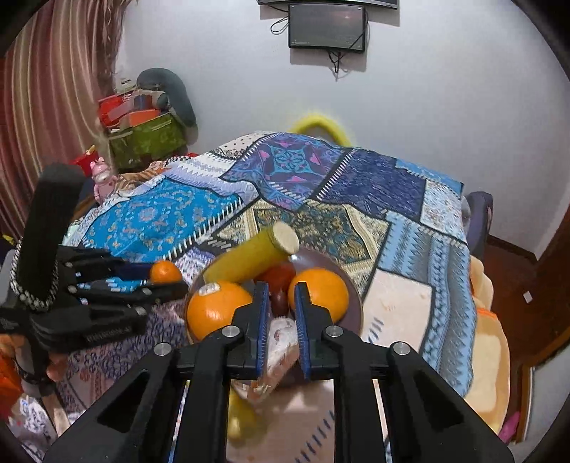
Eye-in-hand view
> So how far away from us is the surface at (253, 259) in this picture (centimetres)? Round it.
Around 21 centimetres.
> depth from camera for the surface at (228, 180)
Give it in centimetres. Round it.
It's roughly 44 centimetres from the lens.
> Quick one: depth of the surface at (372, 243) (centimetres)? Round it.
About 32 centimetres from the camera.
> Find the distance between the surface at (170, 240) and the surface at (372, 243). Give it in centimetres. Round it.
About 32 centimetres, straight-line.
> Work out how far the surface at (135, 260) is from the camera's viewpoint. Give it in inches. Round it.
Depth: 11 inches.
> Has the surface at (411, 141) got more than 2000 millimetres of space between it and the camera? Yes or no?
No
